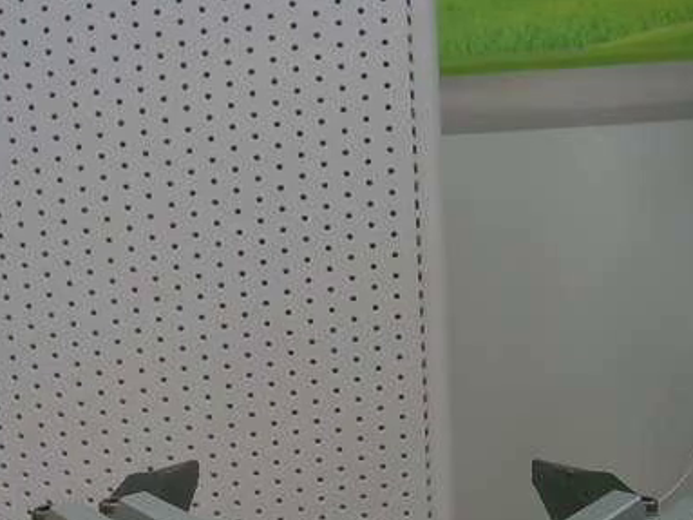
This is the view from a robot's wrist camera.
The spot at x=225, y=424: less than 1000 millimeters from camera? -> yes
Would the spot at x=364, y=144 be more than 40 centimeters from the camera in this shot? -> yes
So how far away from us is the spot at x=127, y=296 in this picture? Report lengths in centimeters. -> Close to 55.9 centimeters.
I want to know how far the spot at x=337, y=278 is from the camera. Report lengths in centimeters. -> Close to 56.1 centimeters.
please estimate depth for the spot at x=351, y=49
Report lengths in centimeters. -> Roughly 55.5 centimeters.
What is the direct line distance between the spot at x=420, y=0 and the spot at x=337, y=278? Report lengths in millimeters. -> I get 221 millimeters.
